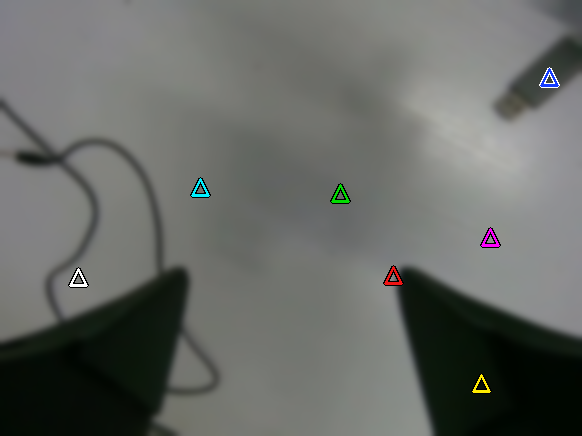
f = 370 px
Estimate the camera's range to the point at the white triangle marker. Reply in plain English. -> The camera's distance to the point at the white triangle marker comes out to 30.3 cm.
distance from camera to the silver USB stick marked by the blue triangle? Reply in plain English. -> The silver USB stick marked by the blue triangle has a depth from the camera of 18.5 cm.
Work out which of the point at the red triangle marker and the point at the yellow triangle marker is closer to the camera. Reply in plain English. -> Of the point at the red triangle marker and the point at the yellow triangle marker, the one in front from the camera's view is the point at the yellow triangle marker.
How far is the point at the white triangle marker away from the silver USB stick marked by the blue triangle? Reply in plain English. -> distance from the point at the white triangle marker to the silver USB stick marked by the blue triangle is roughly 35.4 cm
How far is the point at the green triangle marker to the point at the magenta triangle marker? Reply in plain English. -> From the point at the green triangle marker to the point at the magenta triangle marker it is 9.7 cm.
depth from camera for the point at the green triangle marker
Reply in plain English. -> The camera is separated from the point at the green triangle marker by 23.4 cm.
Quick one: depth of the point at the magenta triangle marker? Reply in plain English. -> In camera coordinates, the point at the magenta triangle marker has a depth of 22.3 cm.
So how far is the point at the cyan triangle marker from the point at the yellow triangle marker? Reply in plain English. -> The distance of the point at the cyan triangle marker from the point at the yellow triangle marker is about 21.1 cm.
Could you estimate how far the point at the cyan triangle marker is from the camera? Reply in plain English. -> Measured from the camera, the point at the cyan triangle marker is 25.4 cm away.
